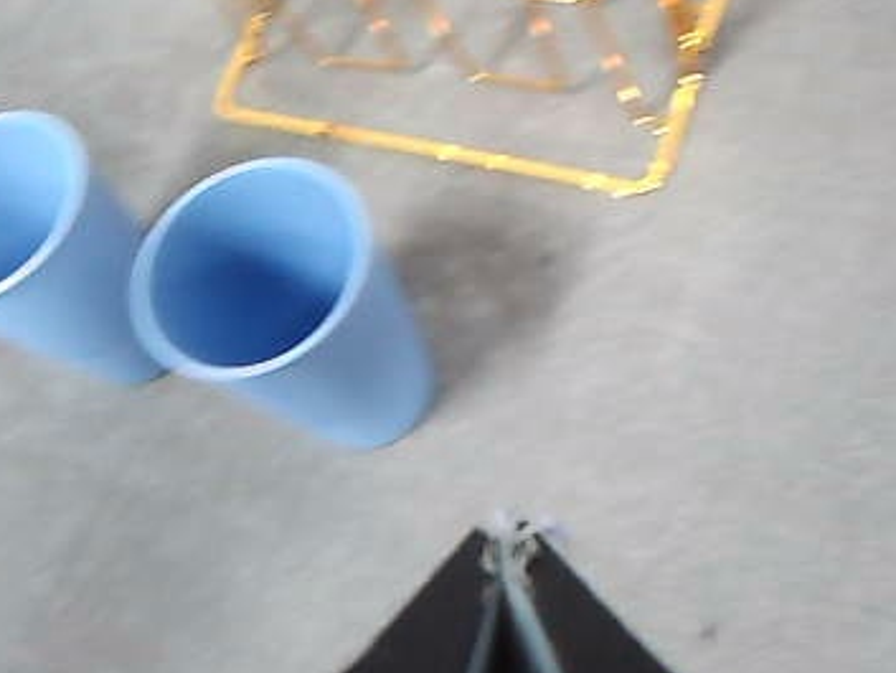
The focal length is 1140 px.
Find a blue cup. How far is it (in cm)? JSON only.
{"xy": [267, 293], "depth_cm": 44.6}
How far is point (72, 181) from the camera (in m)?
0.455
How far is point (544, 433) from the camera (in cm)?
44.2
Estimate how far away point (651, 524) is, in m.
0.416
